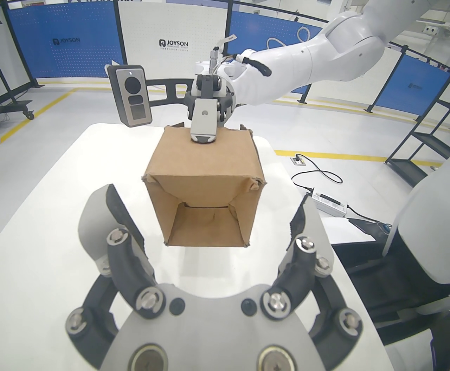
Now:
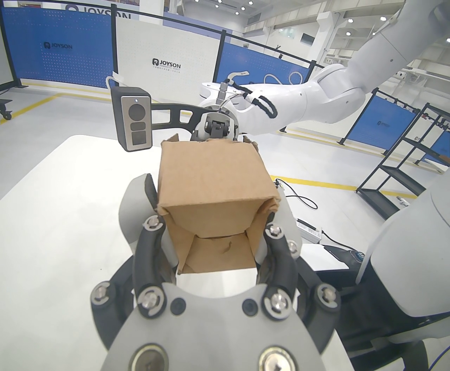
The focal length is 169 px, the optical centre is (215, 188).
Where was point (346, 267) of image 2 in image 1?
[373, 239]
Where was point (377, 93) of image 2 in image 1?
[406, 52]
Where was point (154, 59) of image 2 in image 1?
[160, 41]
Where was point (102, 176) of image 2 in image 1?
[123, 159]
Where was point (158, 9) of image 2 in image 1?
out of view
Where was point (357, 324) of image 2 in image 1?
[383, 295]
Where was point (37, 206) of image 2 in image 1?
[68, 189]
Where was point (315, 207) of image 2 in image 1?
[340, 181]
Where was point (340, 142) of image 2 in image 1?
[367, 109]
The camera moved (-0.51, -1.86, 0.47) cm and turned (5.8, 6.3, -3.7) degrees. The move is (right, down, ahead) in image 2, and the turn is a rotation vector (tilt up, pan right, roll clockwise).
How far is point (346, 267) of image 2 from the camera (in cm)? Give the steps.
In image 1: (373, 239)
Lens distortion: too large to triangulate
Estimated depth: about 65.5 cm
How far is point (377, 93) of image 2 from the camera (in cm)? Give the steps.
In image 1: (406, 52)
Lens distortion: too large to triangulate
Estimated depth: about 288.4 cm
